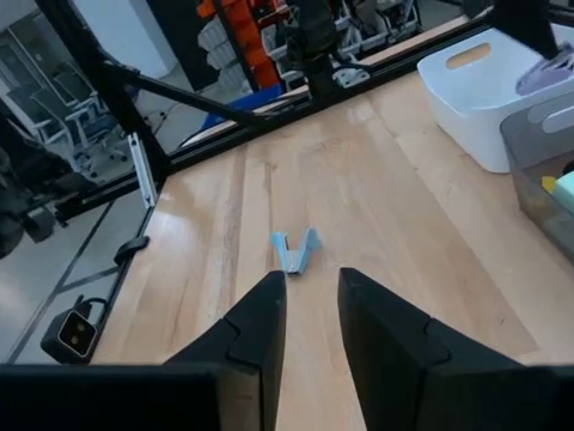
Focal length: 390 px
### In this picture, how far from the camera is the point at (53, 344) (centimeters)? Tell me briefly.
The point at (53, 344) lies at roughly 40.0 centimeters from the camera.

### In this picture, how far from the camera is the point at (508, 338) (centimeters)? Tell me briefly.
The point at (508, 338) lies at roughly 27.1 centimeters from the camera.

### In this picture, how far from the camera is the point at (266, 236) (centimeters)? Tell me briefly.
The point at (266, 236) lies at roughly 48.2 centimeters from the camera.

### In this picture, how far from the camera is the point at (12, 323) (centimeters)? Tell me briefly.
The point at (12, 323) lies at roughly 230.9 centimeters from the camera.

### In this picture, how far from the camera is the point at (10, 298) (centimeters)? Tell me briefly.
The point at (10, 298) lies at roughly 258.7 centimeters from the camera.

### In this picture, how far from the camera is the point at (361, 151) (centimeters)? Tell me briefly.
The point at (361, 151) lies at roughly 55.1 centimeters from the camera.

